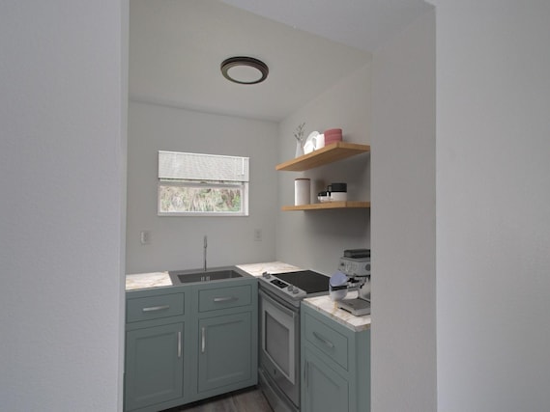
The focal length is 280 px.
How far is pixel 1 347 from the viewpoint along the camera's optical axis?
47cm

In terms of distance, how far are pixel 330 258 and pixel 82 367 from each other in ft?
6.67

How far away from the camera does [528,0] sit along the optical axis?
1081mm

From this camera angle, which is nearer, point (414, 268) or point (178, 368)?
point (414, 268)

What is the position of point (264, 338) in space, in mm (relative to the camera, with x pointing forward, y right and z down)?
(2286, -81, 1060)

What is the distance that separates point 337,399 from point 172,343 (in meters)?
1.29

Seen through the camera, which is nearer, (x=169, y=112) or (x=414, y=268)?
(x=414, y=268)

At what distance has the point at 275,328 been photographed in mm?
2093

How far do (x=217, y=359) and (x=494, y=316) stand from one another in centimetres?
196

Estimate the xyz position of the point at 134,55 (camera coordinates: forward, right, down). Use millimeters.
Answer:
(1853, -891, -963)

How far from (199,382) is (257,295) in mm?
764

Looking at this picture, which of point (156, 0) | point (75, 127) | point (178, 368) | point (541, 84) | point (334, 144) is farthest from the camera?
point (178, 368)

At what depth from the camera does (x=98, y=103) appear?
523 millimetres

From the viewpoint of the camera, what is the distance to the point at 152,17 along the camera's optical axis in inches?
58.1

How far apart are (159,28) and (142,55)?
0.36m

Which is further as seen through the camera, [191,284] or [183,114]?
[183,114]

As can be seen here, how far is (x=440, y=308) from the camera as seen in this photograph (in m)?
0.83

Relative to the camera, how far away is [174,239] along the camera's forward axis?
2780 millimetres

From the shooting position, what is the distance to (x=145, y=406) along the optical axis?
2059mm

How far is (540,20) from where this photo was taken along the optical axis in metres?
1.11

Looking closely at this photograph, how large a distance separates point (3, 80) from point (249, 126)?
8.85ft

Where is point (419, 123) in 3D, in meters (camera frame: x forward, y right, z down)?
(0.87, 0.45, -0.26)

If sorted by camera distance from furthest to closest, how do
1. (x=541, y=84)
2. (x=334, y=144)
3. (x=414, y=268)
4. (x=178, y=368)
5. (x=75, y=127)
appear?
(x=178, y=368) > (x=334, y=144) > (x=541, y=84) > (x=414, y=268) > (x=75, y=127)
